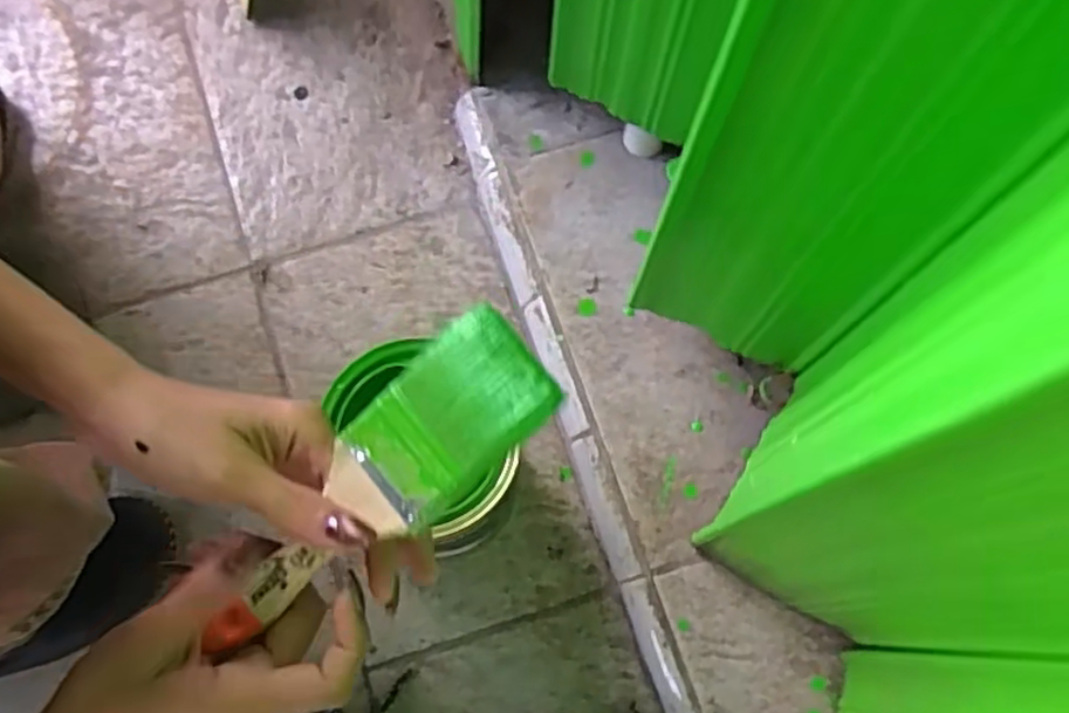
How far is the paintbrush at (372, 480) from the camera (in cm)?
31.7
